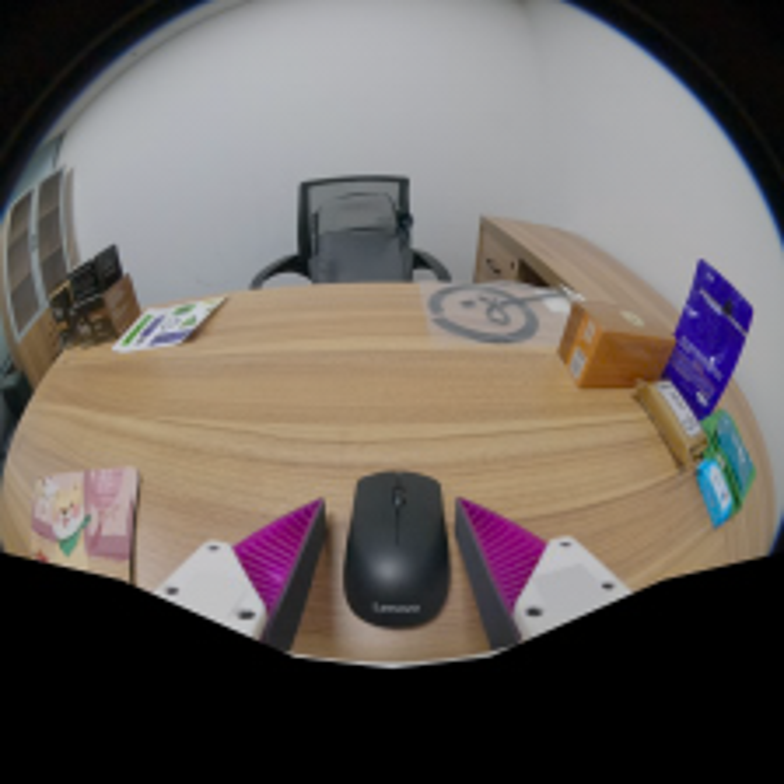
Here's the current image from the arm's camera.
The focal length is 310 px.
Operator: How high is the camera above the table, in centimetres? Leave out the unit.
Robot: 19.4
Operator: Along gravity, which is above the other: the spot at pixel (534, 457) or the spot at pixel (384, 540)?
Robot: spot at pixel (384, 540)
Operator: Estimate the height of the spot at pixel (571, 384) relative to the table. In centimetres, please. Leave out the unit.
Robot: 0.0
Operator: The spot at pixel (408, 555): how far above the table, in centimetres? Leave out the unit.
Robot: 3.0
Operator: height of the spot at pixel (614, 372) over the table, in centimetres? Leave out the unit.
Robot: 2.4
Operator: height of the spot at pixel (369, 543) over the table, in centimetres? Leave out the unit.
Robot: 2.7
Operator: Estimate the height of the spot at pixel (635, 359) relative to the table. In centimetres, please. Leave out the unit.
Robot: 4.2
